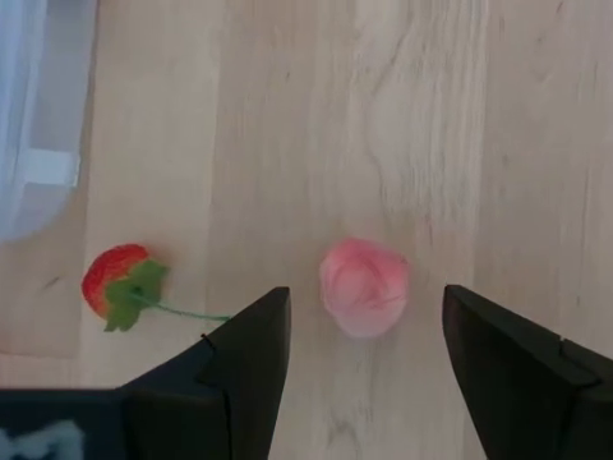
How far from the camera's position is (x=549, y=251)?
0.452 feet

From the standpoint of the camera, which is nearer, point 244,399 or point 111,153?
point 244,399

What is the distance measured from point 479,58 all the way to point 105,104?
136mm

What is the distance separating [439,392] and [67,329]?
13.7cm

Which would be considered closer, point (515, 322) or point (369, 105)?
point (515, 322)

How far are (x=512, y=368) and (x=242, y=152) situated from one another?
11.2 centimetres

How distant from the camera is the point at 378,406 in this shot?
0.469ft

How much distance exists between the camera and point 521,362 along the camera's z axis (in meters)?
0.067

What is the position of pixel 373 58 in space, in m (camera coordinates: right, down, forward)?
(0.024, -0.061, 0.146)

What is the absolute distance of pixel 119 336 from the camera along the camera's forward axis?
15.3 centimetres

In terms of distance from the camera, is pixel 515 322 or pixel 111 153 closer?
pixel 515 322

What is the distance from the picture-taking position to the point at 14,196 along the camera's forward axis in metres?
0.108

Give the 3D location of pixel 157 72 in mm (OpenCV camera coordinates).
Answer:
(-55, -58, 154)

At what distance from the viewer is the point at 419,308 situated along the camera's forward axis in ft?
0.467

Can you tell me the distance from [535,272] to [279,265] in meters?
0.089

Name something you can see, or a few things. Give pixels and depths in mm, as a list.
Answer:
- small pink ball [364,284]: 121 mm
- loose strawberry [120,284]: 135 mm

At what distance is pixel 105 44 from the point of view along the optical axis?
15.6 cm

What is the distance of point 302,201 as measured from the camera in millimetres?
148
